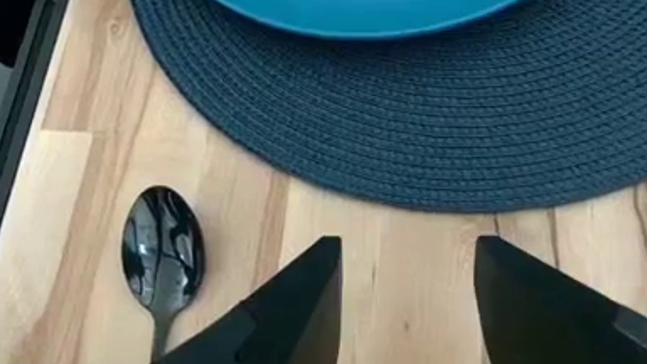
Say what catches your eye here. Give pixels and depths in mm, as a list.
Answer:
- charger [622,93]: 240 mm

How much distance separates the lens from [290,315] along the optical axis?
71 mm

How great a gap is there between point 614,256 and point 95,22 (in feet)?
0.943

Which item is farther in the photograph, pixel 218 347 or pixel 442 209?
pixel 442 209

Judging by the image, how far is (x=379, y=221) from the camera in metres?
0.243

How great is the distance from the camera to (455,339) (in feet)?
0.729

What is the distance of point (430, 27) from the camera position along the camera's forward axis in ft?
0.799

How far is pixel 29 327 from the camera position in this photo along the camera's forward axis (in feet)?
0.833

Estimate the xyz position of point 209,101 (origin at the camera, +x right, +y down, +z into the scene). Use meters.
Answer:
(-0.056, -0.040, 0.275)

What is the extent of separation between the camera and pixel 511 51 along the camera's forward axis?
0.256 metres

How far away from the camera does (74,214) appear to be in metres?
0.268

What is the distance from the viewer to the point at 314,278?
84 mm

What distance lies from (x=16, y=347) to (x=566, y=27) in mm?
295

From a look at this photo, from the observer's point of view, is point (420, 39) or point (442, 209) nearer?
point (442, 209)

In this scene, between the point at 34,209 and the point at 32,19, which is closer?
the point at 34,209

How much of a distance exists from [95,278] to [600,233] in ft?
0.738

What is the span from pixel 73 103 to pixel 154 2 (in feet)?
0.228

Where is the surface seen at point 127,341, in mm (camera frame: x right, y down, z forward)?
(-85, 69, 245)
